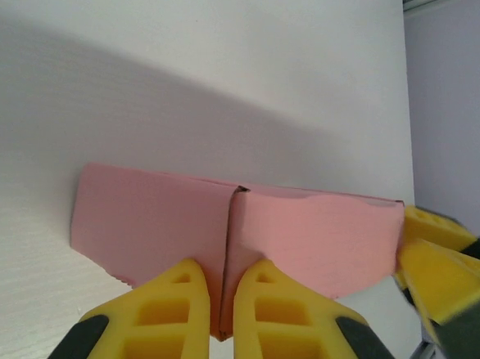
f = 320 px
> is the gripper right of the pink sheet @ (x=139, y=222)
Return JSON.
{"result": true}
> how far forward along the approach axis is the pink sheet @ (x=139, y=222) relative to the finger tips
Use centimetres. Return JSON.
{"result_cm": 2.5}
